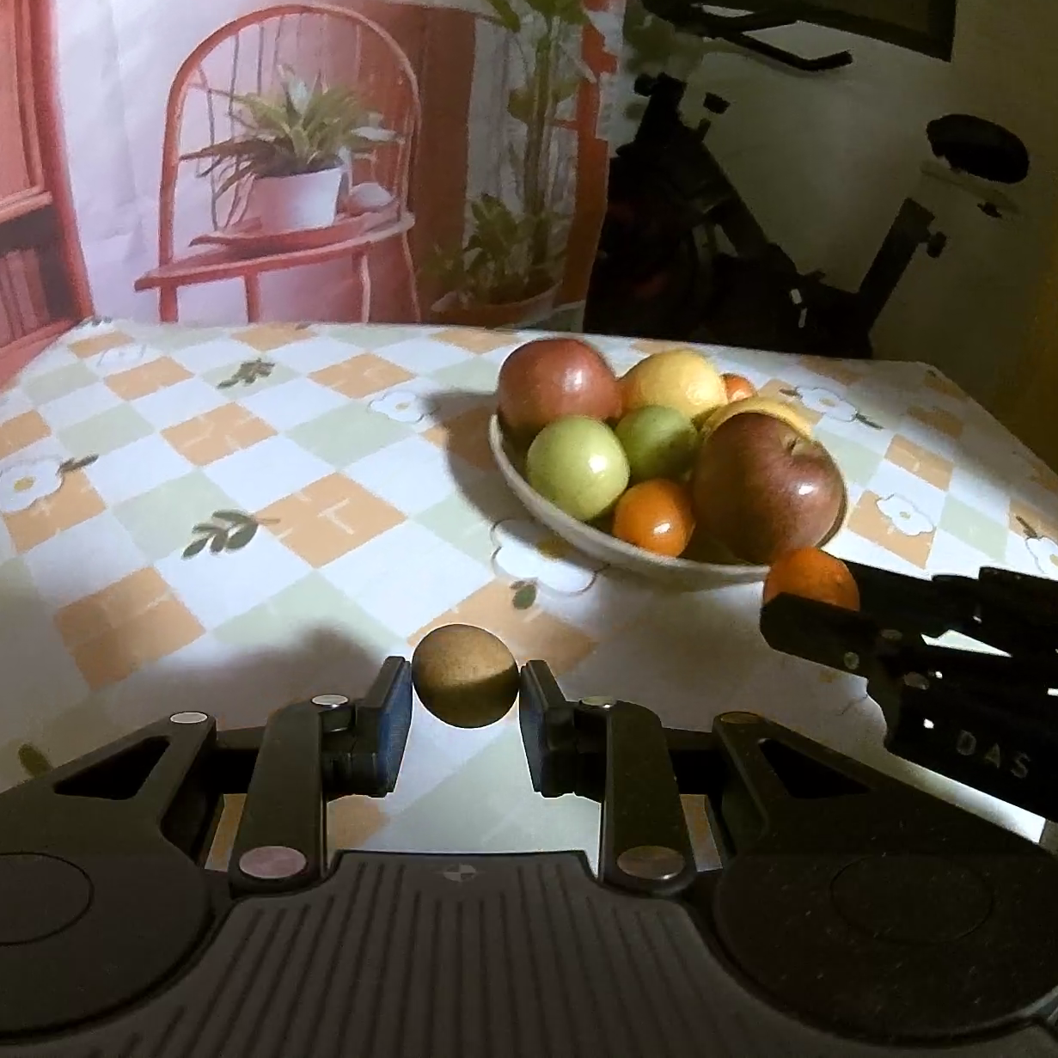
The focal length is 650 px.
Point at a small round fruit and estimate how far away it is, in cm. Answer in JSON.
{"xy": [653, 516], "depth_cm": 27.0}
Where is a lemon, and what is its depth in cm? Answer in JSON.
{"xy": [681, 381], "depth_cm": 32.6}
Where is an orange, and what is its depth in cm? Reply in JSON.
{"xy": [816, 575], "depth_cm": 19.0}
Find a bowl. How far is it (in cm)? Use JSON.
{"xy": [706, 566], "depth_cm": 25.8}
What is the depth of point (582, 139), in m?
1.106
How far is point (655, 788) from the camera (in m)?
0.077
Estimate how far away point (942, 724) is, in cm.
11.4
